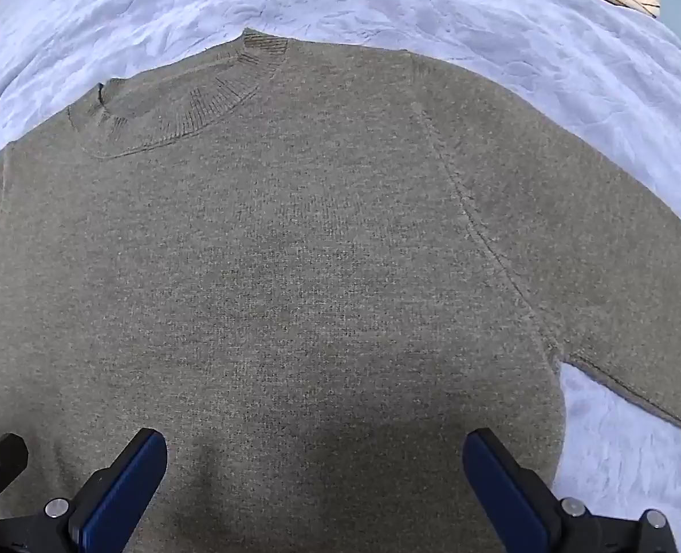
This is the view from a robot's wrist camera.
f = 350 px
The camera depth at pixel [211, 518] is 0.13 metres.
Along the camera's viewing axis, pixel [463, 339] is 0.15 metres out.
Of pixel [435, 364] and pixel [78, 226], the camera is closer to pixel [435, 364].
Of pixel [598, 315] and pixel [237, 75], the one sitting further away is pixel [237, 75].
The camera is separated from pixel [92, 375] by 0.15 metres.
